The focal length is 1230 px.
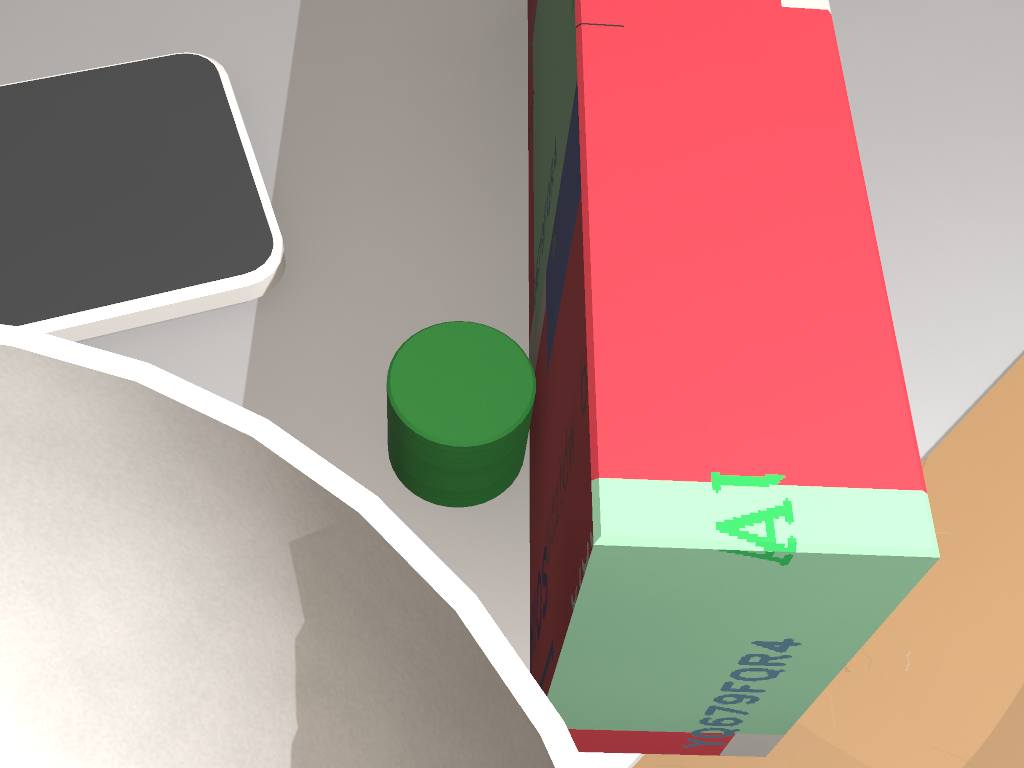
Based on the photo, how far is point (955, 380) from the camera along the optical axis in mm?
261

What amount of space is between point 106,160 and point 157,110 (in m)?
0.018

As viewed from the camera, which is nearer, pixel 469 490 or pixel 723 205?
pixel 723 205

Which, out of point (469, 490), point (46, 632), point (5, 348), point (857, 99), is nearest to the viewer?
point (5, 348)

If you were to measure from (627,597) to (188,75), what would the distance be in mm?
183

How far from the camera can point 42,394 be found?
159 mm

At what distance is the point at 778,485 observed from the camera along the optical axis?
0.479ft

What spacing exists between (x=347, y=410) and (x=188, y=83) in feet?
0.297

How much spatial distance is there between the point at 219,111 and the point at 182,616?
0.138 m

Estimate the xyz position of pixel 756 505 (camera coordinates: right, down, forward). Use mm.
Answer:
(29, 14, 144)

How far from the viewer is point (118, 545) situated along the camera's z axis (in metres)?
0.175

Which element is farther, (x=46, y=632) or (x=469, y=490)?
(x=469, y=490)

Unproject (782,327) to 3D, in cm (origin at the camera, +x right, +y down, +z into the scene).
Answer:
(3.5, -0.7, 15.9)

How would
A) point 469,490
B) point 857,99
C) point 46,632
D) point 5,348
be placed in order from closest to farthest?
point 5,348 → point 46,632 → point 469,490 → point 857,99

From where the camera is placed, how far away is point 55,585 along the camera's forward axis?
0.593ft

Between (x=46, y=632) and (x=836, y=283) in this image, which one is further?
(x=46, y=632)

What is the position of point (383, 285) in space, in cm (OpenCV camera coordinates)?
(-2.7, -2.1, 26.3)

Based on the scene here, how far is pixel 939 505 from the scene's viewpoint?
24.3cm

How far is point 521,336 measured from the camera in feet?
0.849

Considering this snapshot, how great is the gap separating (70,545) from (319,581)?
42mm

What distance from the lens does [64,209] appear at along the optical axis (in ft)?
0.844

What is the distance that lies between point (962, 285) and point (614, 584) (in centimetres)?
16.0

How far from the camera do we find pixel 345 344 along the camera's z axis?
25.4 cm
